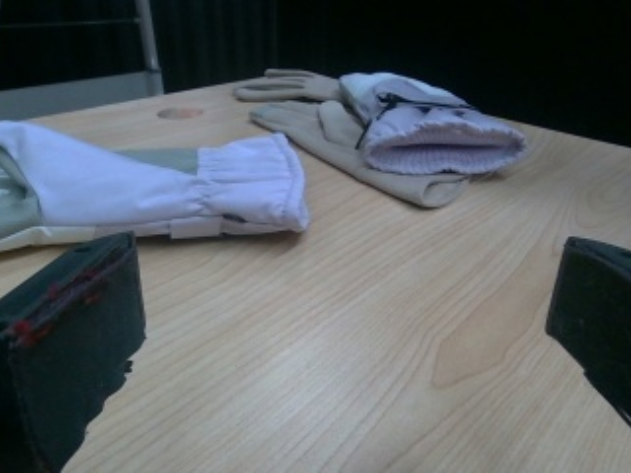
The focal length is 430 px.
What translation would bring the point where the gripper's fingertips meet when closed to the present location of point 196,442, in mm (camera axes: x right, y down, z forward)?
(-47, 61, 27)

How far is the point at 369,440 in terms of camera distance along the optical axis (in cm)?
14.4

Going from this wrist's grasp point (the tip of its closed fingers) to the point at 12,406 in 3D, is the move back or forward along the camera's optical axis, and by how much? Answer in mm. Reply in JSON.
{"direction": "back", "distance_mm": 57}

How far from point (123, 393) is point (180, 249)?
3.79 inches

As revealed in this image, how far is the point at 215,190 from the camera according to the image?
0.233 metres

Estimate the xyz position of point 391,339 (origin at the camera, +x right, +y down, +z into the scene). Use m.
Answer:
(0.032, 0.044, 0.184)

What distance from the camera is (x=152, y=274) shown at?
0.712 ft

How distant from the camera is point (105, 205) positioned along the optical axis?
22.0 centimetres

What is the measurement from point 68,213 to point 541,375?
0.233 metres

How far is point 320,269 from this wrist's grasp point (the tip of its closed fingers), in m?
0.113

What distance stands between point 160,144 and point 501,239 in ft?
0.951

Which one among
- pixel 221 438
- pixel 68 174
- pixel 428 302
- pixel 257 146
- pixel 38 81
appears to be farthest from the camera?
pixel 38 81

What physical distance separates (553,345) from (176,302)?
168 mm

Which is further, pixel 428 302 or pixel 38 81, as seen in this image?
pixel 38 81

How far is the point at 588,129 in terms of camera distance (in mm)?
482

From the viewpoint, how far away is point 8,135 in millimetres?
244

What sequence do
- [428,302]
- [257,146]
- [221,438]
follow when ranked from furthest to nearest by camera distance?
[257,146] → [428,302] → [221,438]

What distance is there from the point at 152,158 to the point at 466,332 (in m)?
0.226

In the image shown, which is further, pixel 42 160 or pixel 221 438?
pixel 42 160

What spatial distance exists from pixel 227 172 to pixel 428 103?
0.174m

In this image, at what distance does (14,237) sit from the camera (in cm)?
22.0

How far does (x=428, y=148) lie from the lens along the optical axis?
12.40 inches

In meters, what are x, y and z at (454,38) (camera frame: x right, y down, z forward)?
(0.191, -0.272, 0.590)

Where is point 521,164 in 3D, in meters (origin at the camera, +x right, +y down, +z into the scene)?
(0.171, -0.060, 0.358)

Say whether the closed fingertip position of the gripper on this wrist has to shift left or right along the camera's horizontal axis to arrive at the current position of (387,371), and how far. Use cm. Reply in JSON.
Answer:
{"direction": "right", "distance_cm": 2.1}

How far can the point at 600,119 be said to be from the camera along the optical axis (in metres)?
0.473

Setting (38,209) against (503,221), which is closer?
(38,209)
